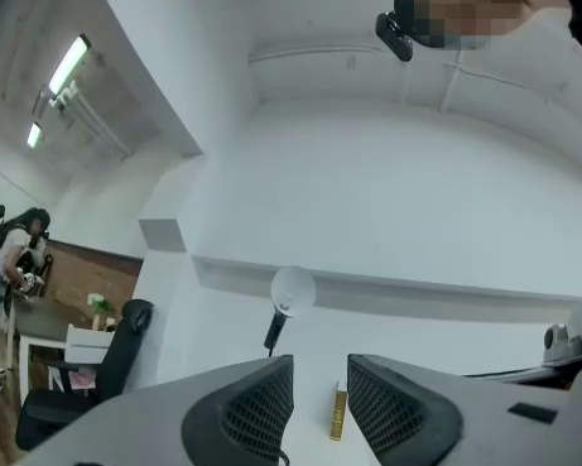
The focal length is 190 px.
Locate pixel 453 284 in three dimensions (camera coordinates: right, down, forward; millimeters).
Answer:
(743, 219, 658)

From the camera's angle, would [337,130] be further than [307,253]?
Yes

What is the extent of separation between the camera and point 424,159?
1037 millimetres

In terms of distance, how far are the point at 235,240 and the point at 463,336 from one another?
133.9cm

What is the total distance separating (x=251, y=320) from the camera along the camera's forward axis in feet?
3.164

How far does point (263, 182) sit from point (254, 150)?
37.2 cm

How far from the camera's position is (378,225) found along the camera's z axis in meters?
0.889

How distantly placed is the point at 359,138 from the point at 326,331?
1.274 metres

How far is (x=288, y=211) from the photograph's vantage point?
41.74 inches

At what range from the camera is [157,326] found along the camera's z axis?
2.897 ft

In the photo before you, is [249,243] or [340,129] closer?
[249,243]

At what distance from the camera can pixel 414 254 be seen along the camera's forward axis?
0.770 metres

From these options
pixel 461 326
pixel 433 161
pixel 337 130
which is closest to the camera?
pixel 461 326

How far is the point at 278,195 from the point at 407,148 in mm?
917

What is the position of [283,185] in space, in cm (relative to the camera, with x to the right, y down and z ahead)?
(-4.9, -29.3, 117.1)

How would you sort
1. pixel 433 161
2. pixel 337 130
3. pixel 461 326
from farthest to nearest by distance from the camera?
pixel 337 130 > pixel 433 161 > pixel 461 326

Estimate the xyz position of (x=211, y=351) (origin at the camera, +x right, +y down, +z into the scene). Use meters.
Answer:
(-0.469, 0.645, 0.923)

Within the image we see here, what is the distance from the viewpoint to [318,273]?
2.972 feet

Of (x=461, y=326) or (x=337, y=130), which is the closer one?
(x=461, y=326)

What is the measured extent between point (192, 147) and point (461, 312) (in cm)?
191.8

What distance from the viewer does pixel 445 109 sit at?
1.220 metres

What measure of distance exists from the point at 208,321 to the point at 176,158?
1191 mm

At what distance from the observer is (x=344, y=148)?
1.223 m
